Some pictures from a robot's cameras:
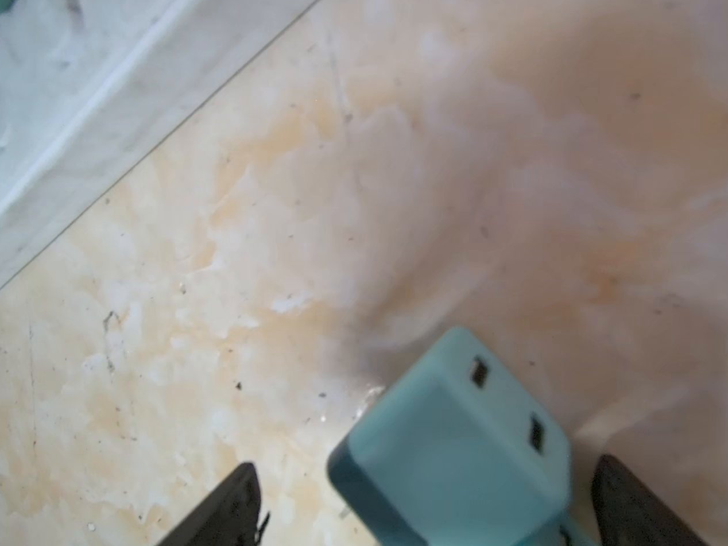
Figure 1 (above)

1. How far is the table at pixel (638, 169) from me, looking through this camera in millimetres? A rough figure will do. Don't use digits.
Seventy-two millimetres.
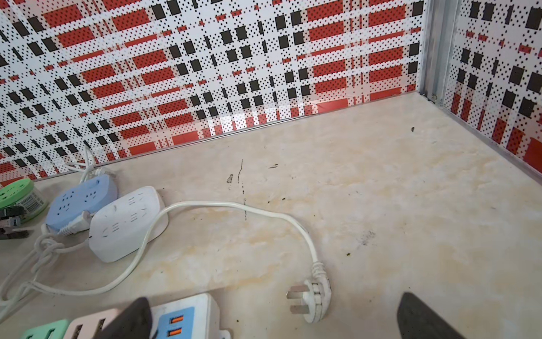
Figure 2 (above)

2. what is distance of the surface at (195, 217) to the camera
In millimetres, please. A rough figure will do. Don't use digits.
Three hundred sixty-six millimetres.
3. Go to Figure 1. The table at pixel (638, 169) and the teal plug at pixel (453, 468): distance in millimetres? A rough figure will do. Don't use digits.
Seventy millimetres.
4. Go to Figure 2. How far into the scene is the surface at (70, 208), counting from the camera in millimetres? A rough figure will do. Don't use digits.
Four hundred five millimetres.
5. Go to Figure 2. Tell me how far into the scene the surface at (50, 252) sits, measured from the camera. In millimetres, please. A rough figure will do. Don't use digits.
Three hundred forty-nine millimetres.
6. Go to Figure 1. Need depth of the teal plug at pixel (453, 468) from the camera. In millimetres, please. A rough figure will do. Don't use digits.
Seventy-nine millimetres.
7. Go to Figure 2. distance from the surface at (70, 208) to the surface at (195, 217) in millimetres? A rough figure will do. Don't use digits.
Two hundred nineteen millimetres.
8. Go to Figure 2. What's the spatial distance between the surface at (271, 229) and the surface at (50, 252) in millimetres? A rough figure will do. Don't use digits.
Three hundred thirteen millimetres.
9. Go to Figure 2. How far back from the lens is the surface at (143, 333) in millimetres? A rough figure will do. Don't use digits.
Ninety millimetres.
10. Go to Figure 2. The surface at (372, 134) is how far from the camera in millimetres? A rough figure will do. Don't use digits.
Four hundred twenty-two millimetres.
